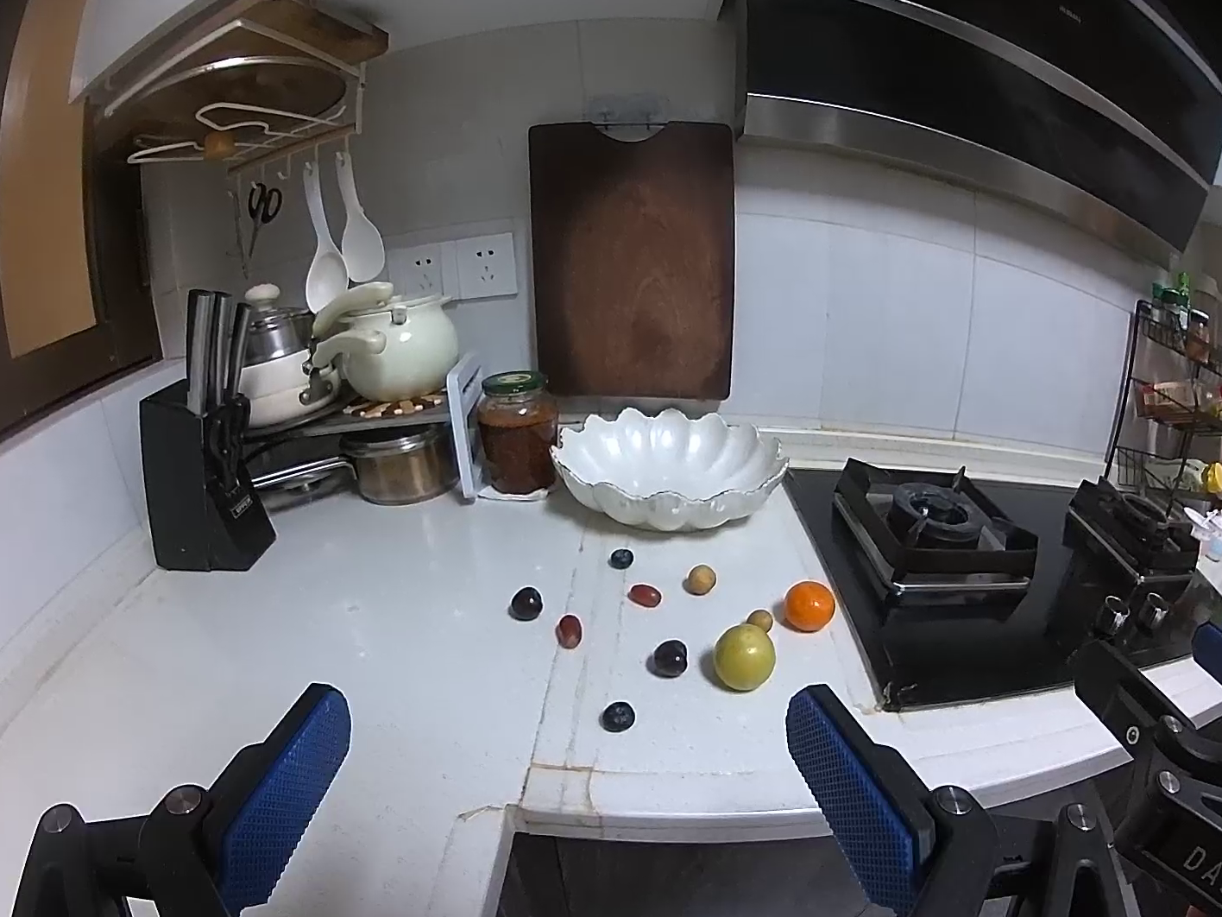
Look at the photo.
If the knife block at (207, 524) were moved to the other side of the sauce jar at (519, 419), which way would it travel in the picture, left or right?

Right

If I tell someone standing where the camera is to look left of the sauce jar to find the knife block at (207, 524), is that correct advice?

Yes

Along a one-metre shelf, which could you line up more of, end to end: the cutting board at (633, 248) or the sauce jar?

The sauce jar

